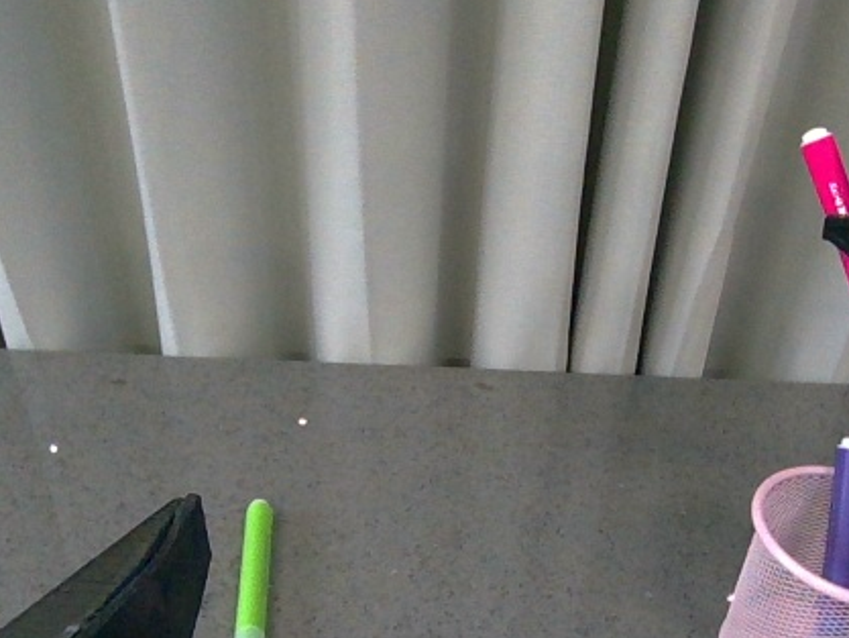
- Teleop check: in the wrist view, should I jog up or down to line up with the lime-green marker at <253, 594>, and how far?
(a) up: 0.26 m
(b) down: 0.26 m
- b
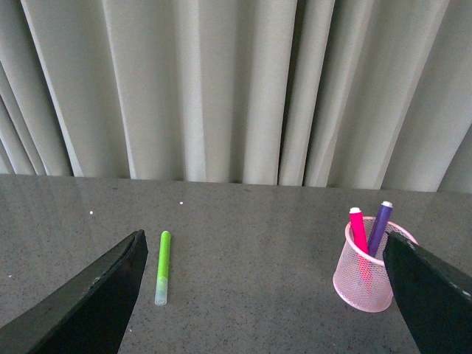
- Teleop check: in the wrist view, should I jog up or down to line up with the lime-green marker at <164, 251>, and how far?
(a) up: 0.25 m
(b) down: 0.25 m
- b
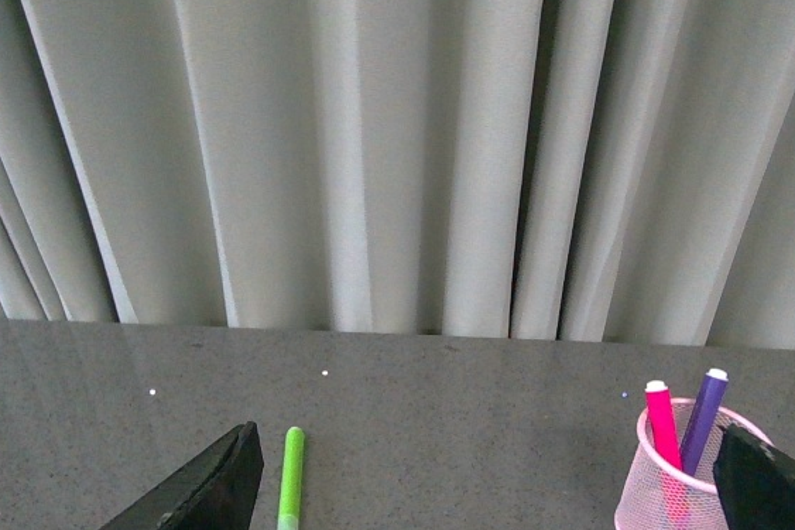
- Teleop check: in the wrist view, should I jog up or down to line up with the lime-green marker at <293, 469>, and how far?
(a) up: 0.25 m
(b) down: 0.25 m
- b
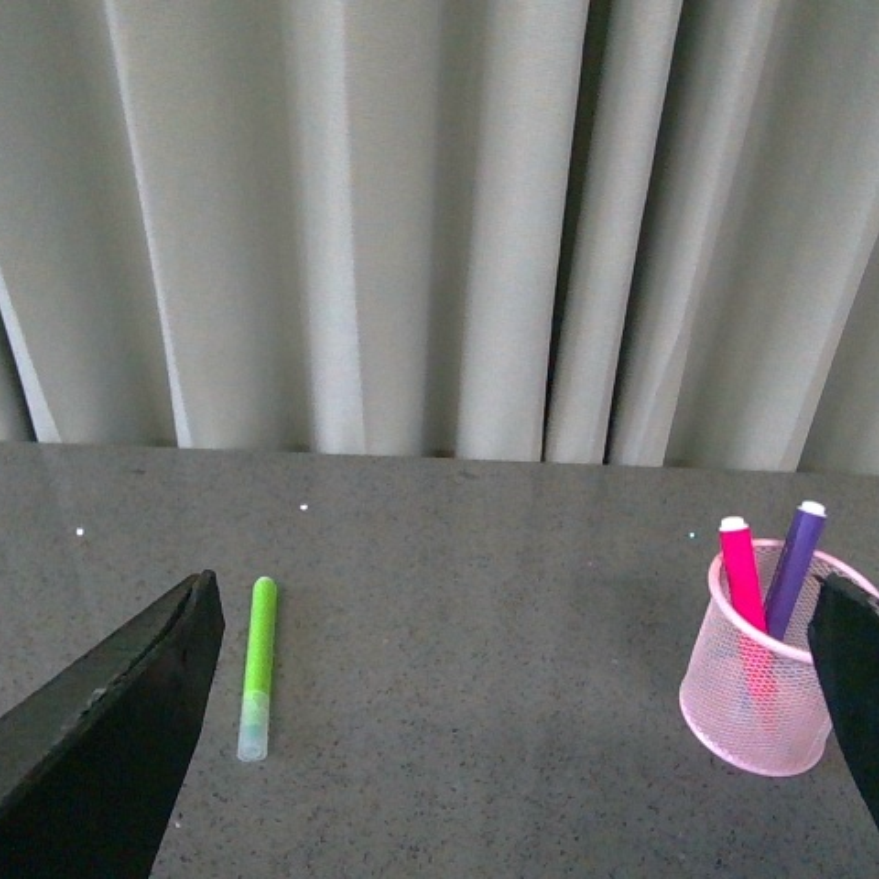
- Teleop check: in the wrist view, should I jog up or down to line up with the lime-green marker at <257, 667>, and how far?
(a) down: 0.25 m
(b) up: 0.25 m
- a
